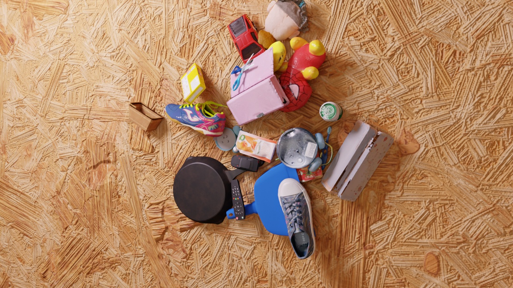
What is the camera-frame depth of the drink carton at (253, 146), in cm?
112.9
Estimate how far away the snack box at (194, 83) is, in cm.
116.1
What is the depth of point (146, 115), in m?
1.24
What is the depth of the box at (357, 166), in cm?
102.7
